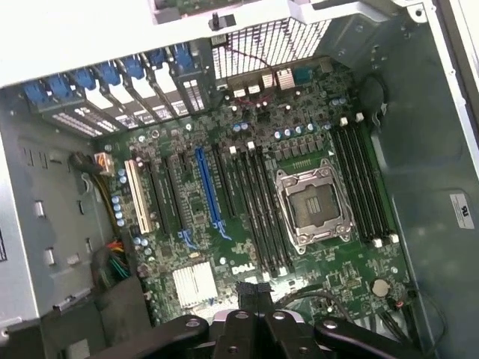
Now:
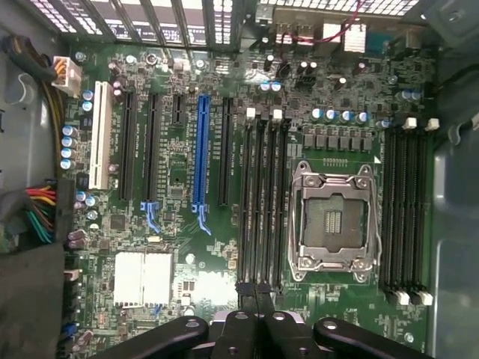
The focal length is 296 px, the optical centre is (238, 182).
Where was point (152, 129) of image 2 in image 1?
[170, 181]
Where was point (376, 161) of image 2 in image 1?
[330, 153]
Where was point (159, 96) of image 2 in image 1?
[168, 157]
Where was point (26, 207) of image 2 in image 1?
[110, 256]
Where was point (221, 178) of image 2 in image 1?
[227, 199]
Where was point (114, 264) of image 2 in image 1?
[173, 280]
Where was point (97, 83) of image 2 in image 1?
[126, 162]
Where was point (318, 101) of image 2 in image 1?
[276, 125]
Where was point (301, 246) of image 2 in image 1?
[296, 228]
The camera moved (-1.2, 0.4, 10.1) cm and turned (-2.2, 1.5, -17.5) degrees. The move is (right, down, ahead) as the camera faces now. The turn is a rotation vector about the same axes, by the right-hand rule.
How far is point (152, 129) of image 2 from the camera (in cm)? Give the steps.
Match in image 1: (170, 181)
Lens distortion: small
Without the rotation = (170, 181) rotated by (2.2, -1.5, 17.5) degrees = (167, 148)
Disparity in y = 148 - 129 = 19 px
Pixels from centre = 148 - 182 = -34 px
Depth = (focal length * move down - pixels from centre * move ahead) / disparity = (296 * 0.4 - (-34) * 10.1) / 19 = (118.4 - (-343.4)) / 19 = 461.8 / 19 = 24.3 cm
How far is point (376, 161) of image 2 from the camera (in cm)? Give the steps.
Match in image 1: (330, 153)
Lens distortion: small
Without the rotation = (330, 153) rotated by (2.2, -1.5, 17.5) degrees = (328, 170)
Disparity in x = 328 - 376 = -48 px
Pixels from centre = 328 - 238 = 90 px
Depth = (focal length * move right - pixels from centre * move ahead) / disparity = (296 * (-1.2) - 90 * 10.1) / (-48) = (-355.2 - 909) / (-48) = -1264.2 / (-48) = 26.3 cm
